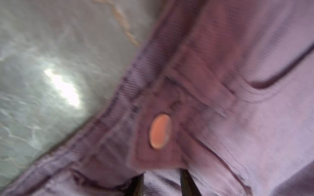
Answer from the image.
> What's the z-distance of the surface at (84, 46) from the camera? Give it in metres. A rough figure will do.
0.07 m.
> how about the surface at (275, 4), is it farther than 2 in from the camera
Yes.
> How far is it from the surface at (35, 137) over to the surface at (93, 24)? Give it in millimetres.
66 mm.
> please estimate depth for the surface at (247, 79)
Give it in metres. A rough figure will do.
0.09 m.
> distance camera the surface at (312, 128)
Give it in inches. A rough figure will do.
5 in.
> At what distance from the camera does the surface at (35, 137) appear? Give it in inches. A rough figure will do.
3 in.
